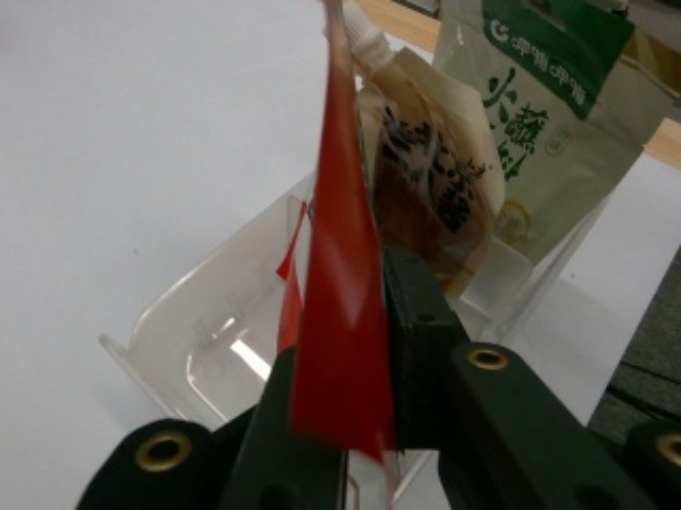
Query: Which sits in front relative to the camera, the point at (x=477, y=436) or the point at (x=637, y=126)?
[A] the point at (x=477, y=436)
[B] the point at (x=637, y=126)
Result: A
Query: I need to know which of the point at (x=218, y=449) and the point at (x=20, y=122) is farther from the camera.
[A] the point at (x=218, y=449)
[B] the point at (x=20, y=122)
Result: B
Query: Compute the depth of the point at (x=245, y=321) in camera coordinates.
[A] 16.1cm
[B] 28.1cm
[C] 49.2cm
[D] 86.1cm
Result: B
Query: need distance the point at (x=243, y=349) to the point at (x=637, y=126)
[A] 8.5cm
[B] 13.7cm
[C] 36.1cm
[D] 22.3cm
Result: D
Query: In this picture, how far from the camera is the point at (x=243, y=349)?
[A] 27.1cm
[B] 67.4cm
[C] 42.7cm
Result: A
Query: need distance the point at (x=218, y=449) to the point at (x=245, y=194)
[A] 29.2cm
[B] 19.3cm
Result: A
Query: What's the distance to the point at (x=245, y=194) from the camera position?
[A] 16.3cm
[B] 3.8cm
[C] 7.9cm
[D] 33.9cm
Result: D
